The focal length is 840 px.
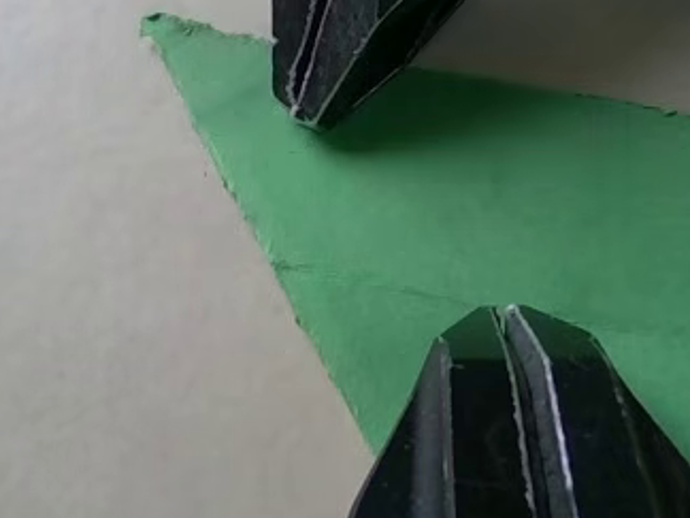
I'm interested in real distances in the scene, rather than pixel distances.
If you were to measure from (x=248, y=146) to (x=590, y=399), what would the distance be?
6.8 centimetres

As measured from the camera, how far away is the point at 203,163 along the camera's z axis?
0.121 meters

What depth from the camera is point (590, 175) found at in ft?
0.367

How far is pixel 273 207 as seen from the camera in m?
0.116

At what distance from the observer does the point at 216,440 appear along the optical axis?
0.334ft

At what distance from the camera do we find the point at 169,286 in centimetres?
11.2

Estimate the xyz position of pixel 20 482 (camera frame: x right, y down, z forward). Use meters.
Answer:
(-0.038, 0.027, 0.103)

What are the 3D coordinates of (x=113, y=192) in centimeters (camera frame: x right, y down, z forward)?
(-3.2, -0.9, 12.0)

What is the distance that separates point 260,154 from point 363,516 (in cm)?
6.8

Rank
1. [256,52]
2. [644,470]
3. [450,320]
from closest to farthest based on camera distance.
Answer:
[644,470], [450,320], [256,52]

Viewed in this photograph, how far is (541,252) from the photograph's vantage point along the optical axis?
108 millimetres

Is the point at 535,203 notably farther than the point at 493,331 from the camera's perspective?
Yes

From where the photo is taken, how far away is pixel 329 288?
10.9 cm

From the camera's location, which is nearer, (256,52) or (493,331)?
(493,331)

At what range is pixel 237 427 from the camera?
102 millimetres

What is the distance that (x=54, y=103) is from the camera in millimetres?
130

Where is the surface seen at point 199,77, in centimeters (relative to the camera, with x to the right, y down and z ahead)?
(-2.1, -2.7, 12.8)

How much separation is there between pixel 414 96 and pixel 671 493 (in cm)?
7.3

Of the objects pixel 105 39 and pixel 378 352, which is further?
pixel 105 39

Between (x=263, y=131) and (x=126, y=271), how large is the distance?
27 mm

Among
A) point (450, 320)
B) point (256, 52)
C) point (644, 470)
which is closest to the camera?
point (644, 470)
